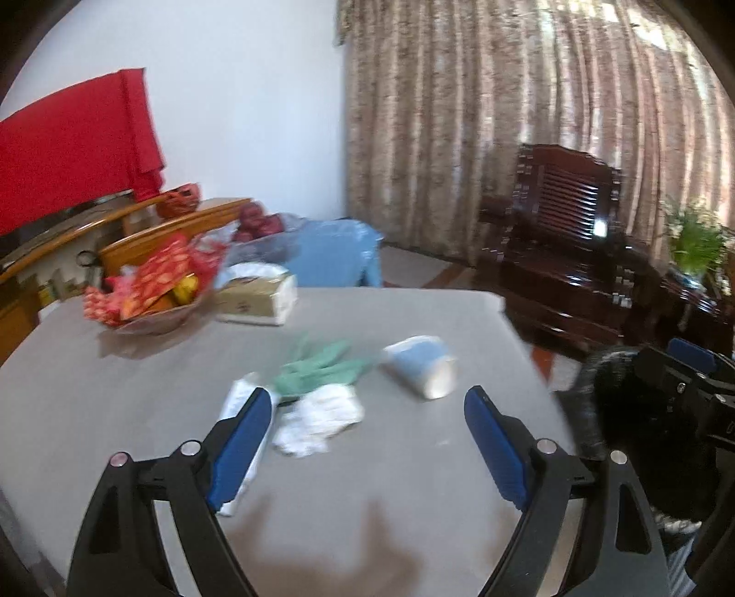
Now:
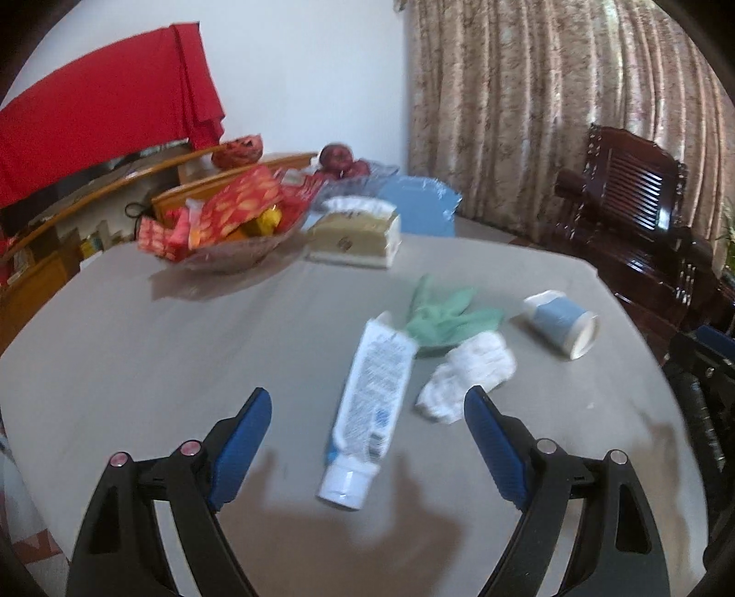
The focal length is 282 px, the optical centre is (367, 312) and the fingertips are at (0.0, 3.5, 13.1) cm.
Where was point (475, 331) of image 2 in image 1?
[327, 382]
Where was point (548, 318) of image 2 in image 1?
[405, 364]
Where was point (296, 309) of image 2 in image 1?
[203, 366]
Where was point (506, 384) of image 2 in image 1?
[356, 426]
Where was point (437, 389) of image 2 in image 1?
[288, 431]
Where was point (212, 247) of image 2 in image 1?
[139, 318]
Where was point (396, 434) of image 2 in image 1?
[260, 466]
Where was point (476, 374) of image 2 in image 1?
[312, 420]
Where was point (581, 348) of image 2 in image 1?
[444, 388]
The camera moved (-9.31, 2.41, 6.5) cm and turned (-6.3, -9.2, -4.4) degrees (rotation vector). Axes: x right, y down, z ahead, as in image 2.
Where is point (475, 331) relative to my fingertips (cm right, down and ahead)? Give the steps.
Match in image 1: (327, 382)
Lens distortion: too large to triangulate
Estimated depth ≈ 25.2 cm
Right of the camera ≈ 10.1 cm
Down from the camera ≈ 1.8 cm
From the fingertips = (right, down, depth) − fingertips = (10.1, 1.8, 25.2) − (0.0, 3.5, 13.1) = (10.1, -1.7, 12.1) cm
Between the fingers? no
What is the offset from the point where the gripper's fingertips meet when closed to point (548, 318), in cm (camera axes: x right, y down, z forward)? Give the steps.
Match in image 1: (405, 364)
Lens distortion: too large to triangulate
Estimated depth ≈ 23.9 cm
Right of the camera ≈ 18.0 cm
Down from the camera ≈ 0.6 cm
From the fingertips = (right, down, depth) − fingertips = (18.0, 0.6, 23.9) − (0.0, 3.5, 13.1) = (18.0, -2.9, 10.8) cm
Between the fingers? no
